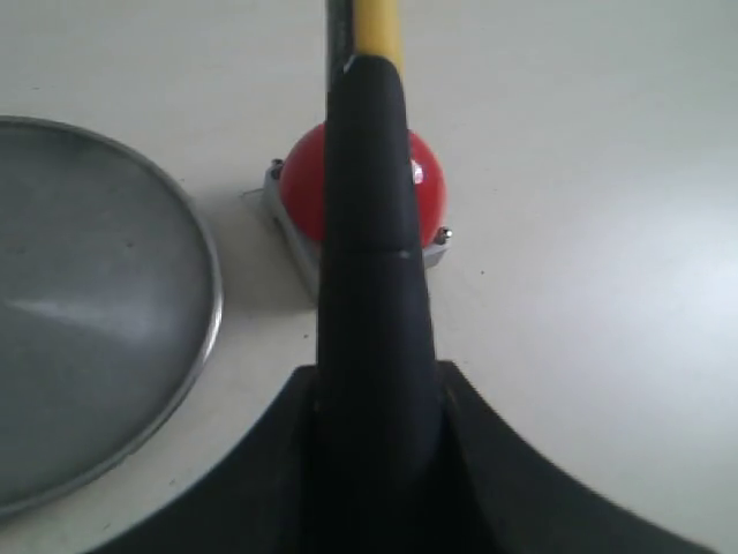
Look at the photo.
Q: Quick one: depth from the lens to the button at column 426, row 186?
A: 11.3 inches
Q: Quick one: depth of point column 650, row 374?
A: 13.6 inches
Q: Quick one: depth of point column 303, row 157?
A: 11.5 inches
